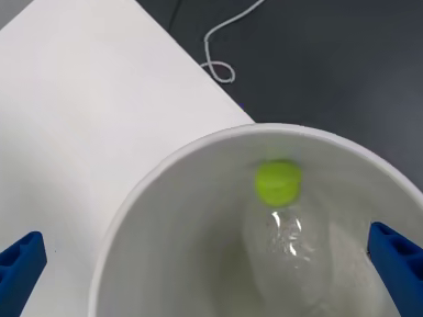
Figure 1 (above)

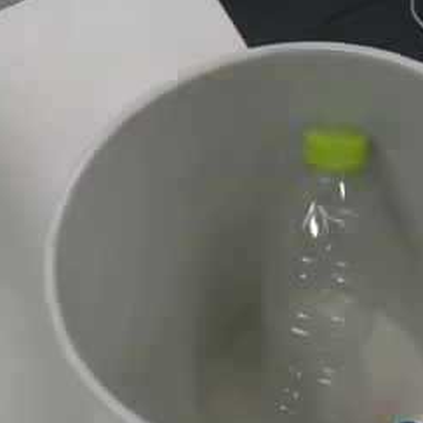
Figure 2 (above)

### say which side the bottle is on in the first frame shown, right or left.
right

